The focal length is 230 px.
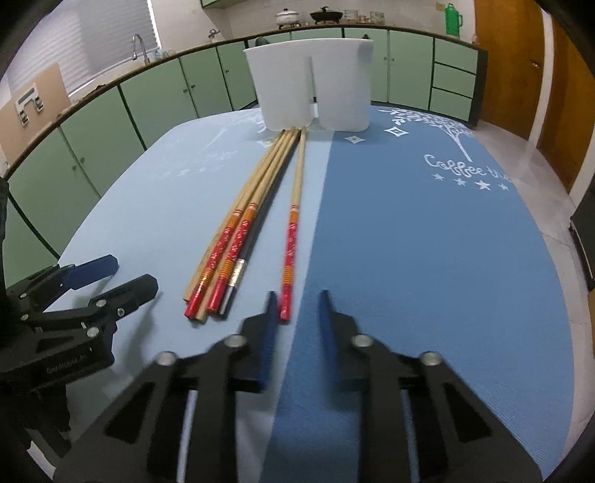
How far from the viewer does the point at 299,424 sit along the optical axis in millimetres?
83

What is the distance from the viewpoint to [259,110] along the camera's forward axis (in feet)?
1.133

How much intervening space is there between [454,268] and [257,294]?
0.128 meters

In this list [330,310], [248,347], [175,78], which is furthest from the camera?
[175,78]

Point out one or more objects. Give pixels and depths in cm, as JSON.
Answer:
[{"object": "white two-part holder", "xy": [286, 85], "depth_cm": 22.1}, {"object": "darker blue mat", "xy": [428, 260], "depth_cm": 13.1}, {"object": "single red-handled chopstick", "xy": [292, 230], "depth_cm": 15.7}]

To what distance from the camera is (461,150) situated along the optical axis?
21.3 centimetres

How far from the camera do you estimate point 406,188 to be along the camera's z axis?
0.579ft

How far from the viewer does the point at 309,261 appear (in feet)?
0.470

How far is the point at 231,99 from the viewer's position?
5.451 feet

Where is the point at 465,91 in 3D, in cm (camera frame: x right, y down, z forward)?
(133.3, -120.4, 113.4)

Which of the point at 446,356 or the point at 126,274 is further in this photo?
the point at 126,274

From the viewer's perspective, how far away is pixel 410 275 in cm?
12.7

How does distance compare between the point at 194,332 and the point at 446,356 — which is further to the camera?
the point at 194,332

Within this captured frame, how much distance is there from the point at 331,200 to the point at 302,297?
8.5cm

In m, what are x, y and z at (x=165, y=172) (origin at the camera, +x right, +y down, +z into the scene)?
(-0.177, -0.093, 0.257)

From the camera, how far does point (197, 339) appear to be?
118 mm

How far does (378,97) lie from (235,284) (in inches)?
80.79

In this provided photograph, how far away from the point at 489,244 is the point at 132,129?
1.593 m
